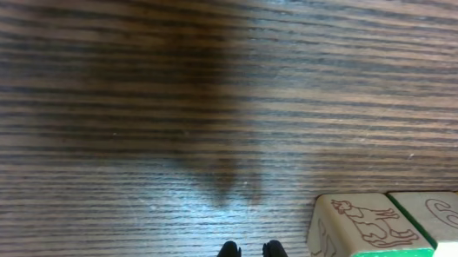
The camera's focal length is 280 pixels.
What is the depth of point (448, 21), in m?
0.09
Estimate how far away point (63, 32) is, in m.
0.07
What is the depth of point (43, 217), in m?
0.10
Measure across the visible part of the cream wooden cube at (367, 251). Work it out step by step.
Actual span ≈ 4.2 cm
Endpoints: (311, 253), (433, 249)
Apparent span = √((433 − 311)² + (253 − 249)²) = 122 px
